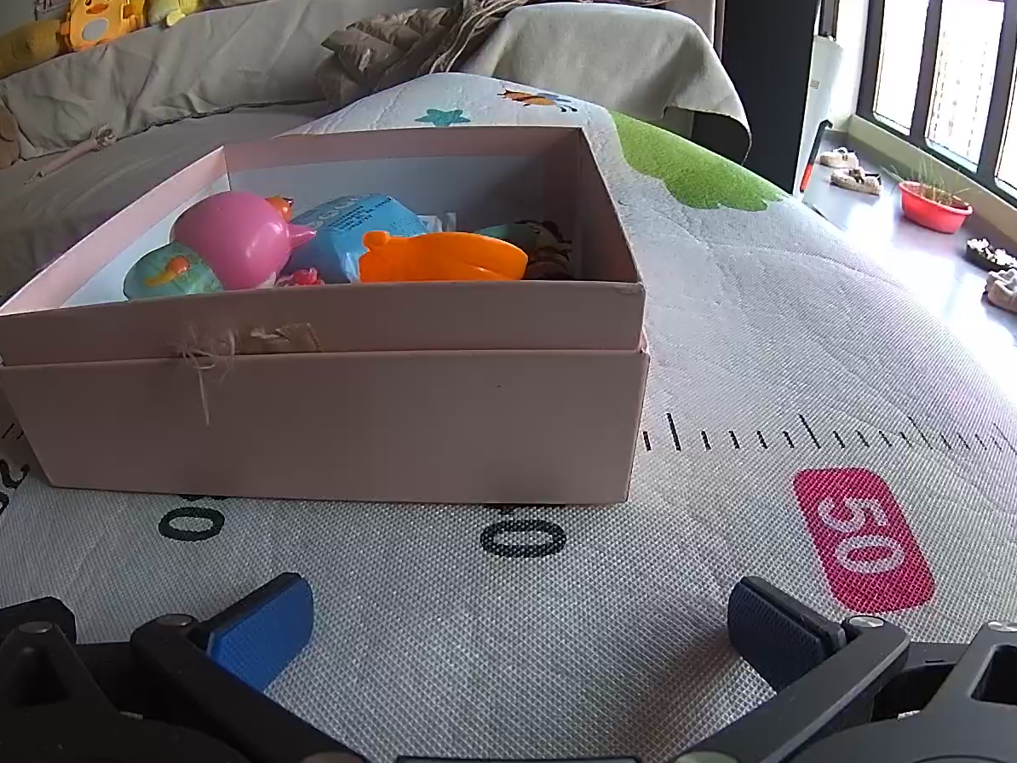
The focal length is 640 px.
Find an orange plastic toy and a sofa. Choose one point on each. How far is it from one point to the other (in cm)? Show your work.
Orange plastic toy: at (444, 257), depth: about 17.8 cm
Sofa: at (171, 70), depth: about 119.2 cm
Offset across the image: about 116.2 cm
Depth offset = 119.2 - 17.8 = 101.4 cm
Total distance = sqrt(offset across the image^2 + depth offset^2) = sqrt(116.2^2 + 101.4^2) = 154.2 cm
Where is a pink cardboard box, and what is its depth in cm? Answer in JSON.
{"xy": [341, 427], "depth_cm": 16.2}
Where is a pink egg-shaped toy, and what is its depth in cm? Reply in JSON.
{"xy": [239, 236], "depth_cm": 19.6}
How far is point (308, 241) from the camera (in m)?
0.215
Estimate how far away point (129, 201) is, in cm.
81.7
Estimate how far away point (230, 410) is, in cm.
15.9
